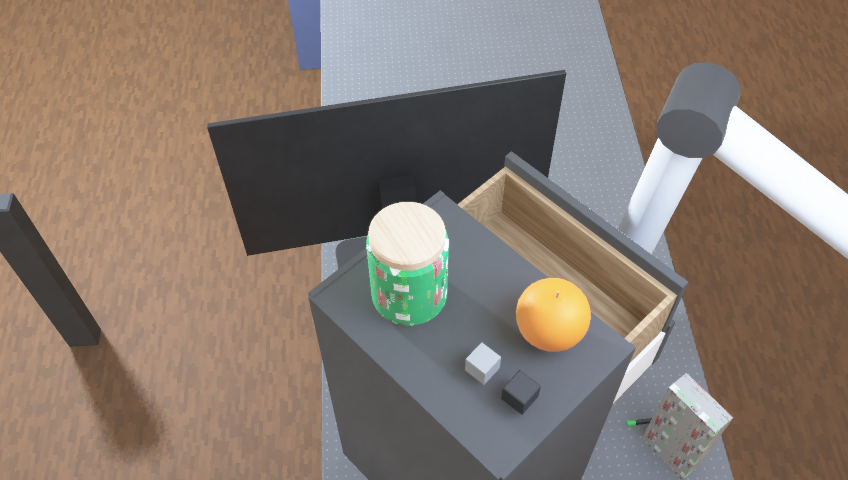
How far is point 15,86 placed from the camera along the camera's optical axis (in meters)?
2.980

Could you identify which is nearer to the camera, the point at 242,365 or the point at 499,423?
the point at 499,423

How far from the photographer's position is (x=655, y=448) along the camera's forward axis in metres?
1.373

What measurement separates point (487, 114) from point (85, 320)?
1492mm

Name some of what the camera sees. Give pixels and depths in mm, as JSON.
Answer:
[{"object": "box", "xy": [685, 426], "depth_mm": 1257}, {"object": "jar", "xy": [408, 263], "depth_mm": 863}]

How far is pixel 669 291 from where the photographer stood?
1.024 m

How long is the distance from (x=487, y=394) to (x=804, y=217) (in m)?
0.453

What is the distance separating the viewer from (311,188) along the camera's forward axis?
1334mm

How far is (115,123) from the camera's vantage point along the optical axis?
2.878 metres

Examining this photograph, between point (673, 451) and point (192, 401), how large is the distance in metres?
1.401

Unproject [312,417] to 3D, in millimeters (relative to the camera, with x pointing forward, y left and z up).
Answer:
(2275, 294, -468)

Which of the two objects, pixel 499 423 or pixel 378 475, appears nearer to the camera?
pixel 499 423

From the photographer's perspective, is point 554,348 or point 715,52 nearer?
point 554,348

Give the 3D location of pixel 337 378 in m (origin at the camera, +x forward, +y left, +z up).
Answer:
(1.115, 0.112, -0.179)

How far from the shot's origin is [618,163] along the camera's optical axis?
1.727 m

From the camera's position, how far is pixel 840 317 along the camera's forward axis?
2.437 meters

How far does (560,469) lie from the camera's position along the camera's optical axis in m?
1.088

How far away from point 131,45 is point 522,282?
8.238 ft
